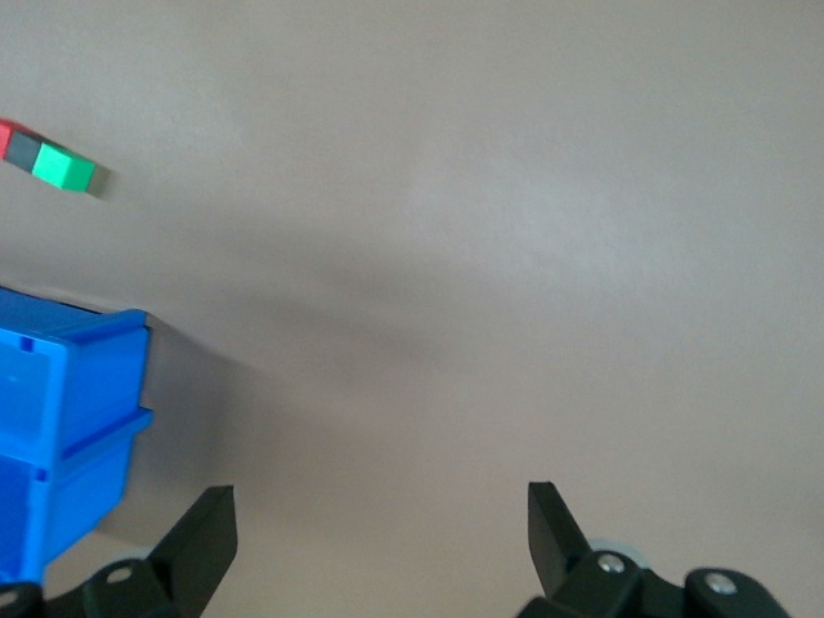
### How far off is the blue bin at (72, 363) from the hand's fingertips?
about 38.7 cm

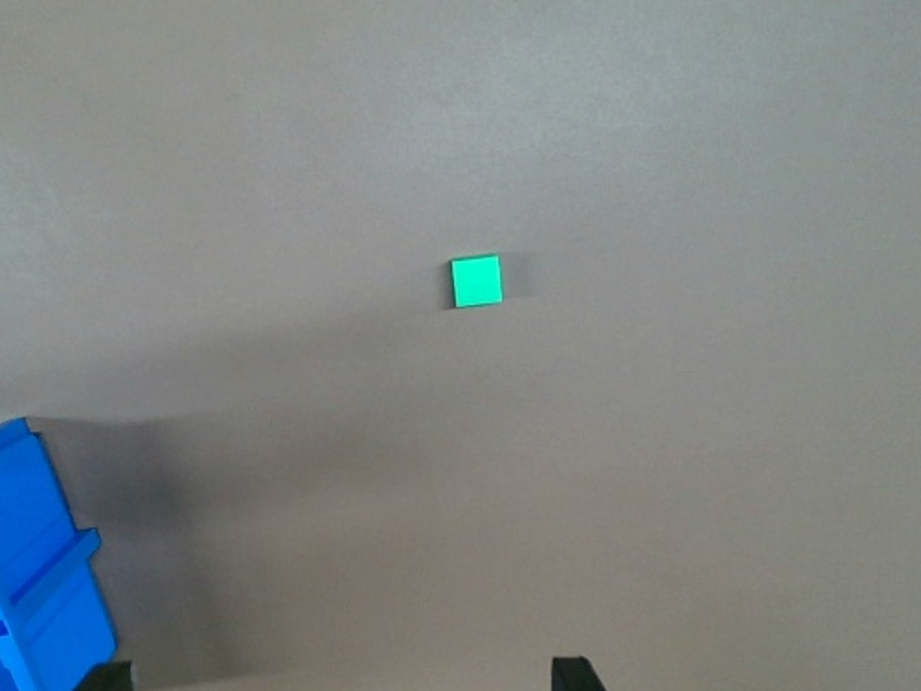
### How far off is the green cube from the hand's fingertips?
about 41.7 cm

